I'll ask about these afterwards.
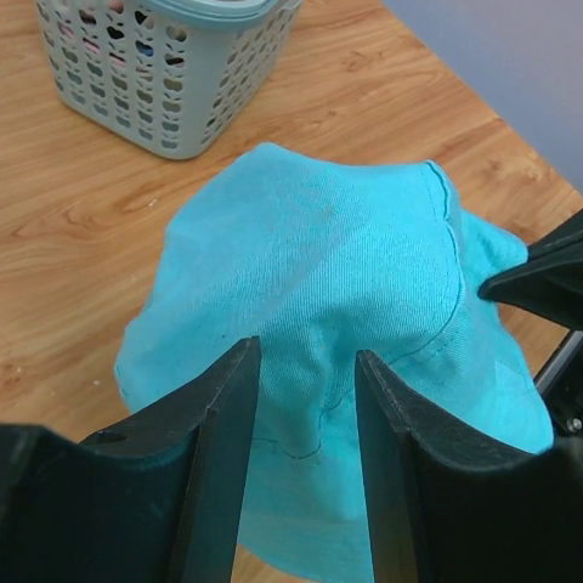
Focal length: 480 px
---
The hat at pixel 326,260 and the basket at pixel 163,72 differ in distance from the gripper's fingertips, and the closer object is the hat.
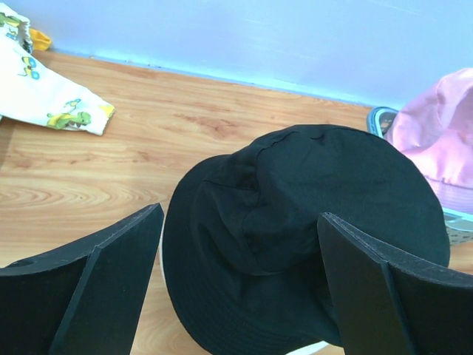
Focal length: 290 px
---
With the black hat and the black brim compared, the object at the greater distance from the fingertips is the black brim.
